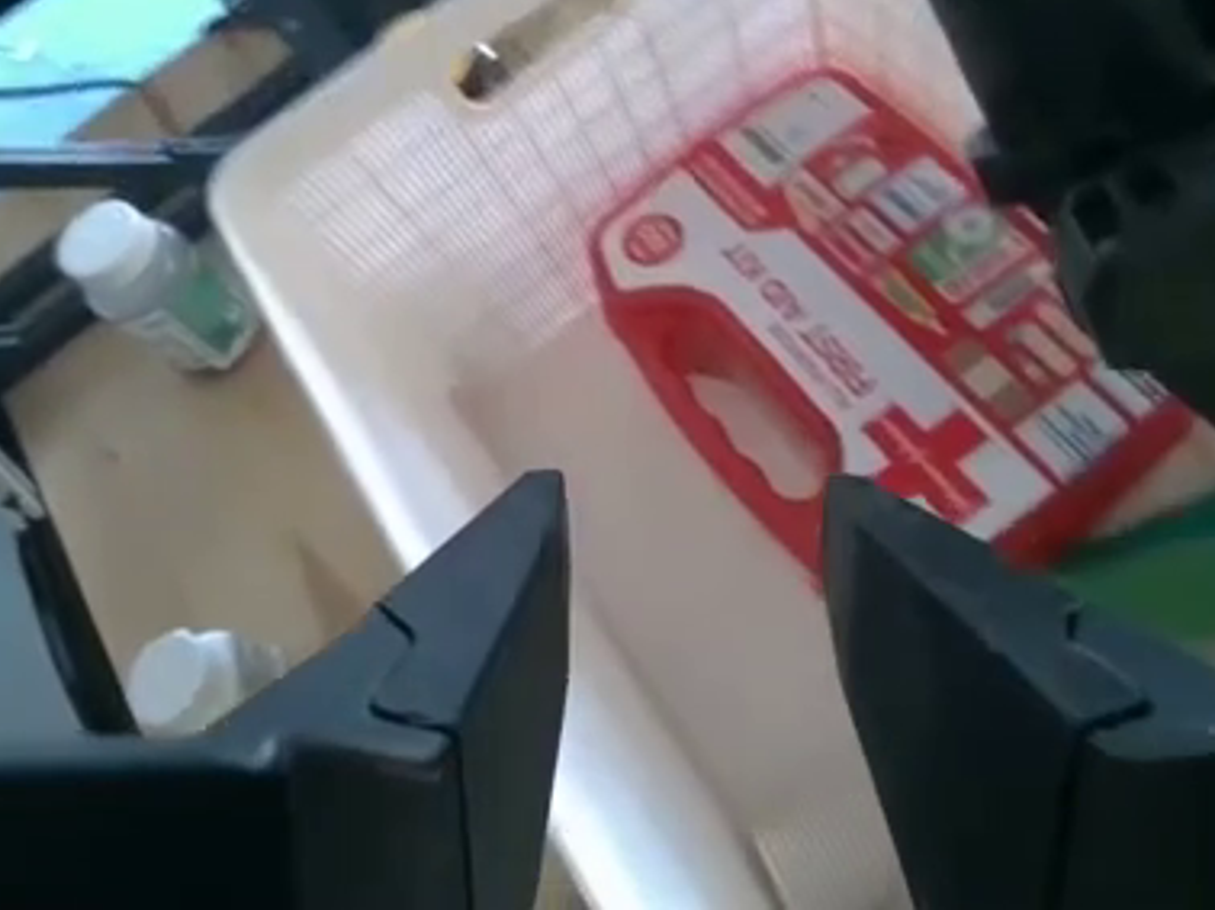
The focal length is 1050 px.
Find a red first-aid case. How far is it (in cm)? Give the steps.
Position in the image: (818, 271)
Edges: (707, 135), (1046, 560)
Size in pixels = sqrt((1046 - 707)^2 + (560 - 135)^2) = 544 px
Real size ≈ 24.6 cm
Distance from the camera = focal length * real size / size in pixels = 1050 * 24.6 / 544 = 47.5 cm
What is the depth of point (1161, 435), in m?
0.392
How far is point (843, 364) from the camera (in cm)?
43.6
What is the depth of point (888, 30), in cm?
47.1
